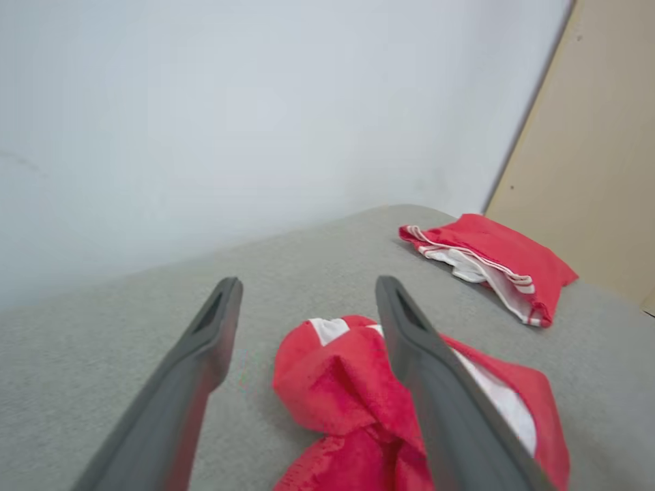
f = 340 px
nearer the camera? the point at <185, 454> or the point at <40, 245>
Use a full sentence. -> Of the point at <185, 454> and the point at <40, 245>, nearest the camera position is the point at <185, 454>.
Quick one: depth of the point at <266, 330>, in cm? Use a full sentence. -> In camera coordinates, the point at <266, 330> has a depth of 30.1 centimeters.
Which sits closer to the camera, the point at <553, 136> or the point at <160, 200>, in this frame? Use a full sentence. -> Checking the point at <553, 136> against the point at <160, 200>, the one with less depth is the point at <160, 200>.
camera to the point at <133, 286> distance pls
Report lengths in cm. Use a full sentence. -> Relative to the camera, the point at <133, 286> sits at a depth of 33.6 centimeters.
Between the point at <40, 245> and the point at <553, 136>, what's the distance, in cm? Use a full sentence. -> Measured in 3D, the distance from the point at <40, 245> to the point at <553, 136> is 131.8 centimeters.
Distance of the point at <275, 367> relative to the point at <133, 286>, in cm? Use a full sentence. -> From the point at <133, 286> to the point at <275, 367> it is 19.6 centimeters.
